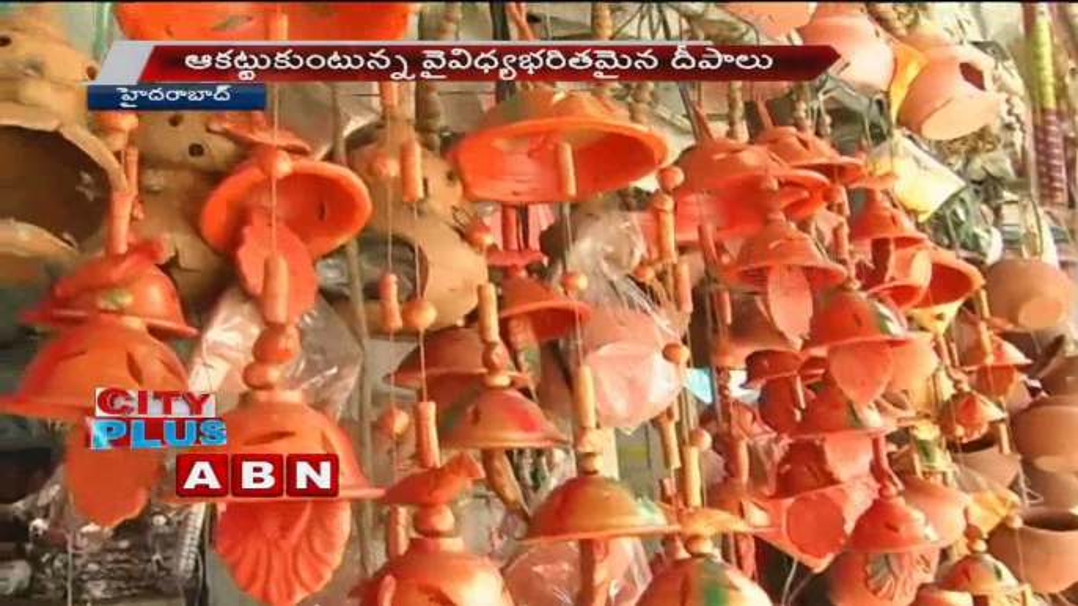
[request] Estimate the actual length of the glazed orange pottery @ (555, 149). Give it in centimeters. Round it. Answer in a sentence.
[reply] Judging from the image, the glazed orange pottery @ (555, 149) is about 16 cm long.
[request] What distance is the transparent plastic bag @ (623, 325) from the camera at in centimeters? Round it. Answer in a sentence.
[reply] The photo places the transparent plastic bag @ (623, 325) at a depth of 157 cm.
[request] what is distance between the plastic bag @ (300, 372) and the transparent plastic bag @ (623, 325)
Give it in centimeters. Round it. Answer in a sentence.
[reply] Measured in 3D, the distance from the plastic bag @ (300, 372) to the transparent plastic bag @ (623, 325) is 29 cm.
